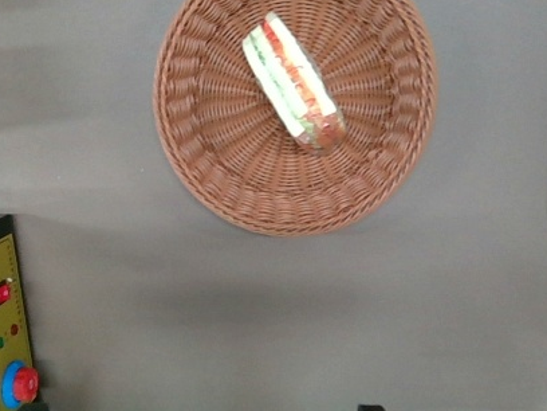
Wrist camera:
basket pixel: (215, 144)
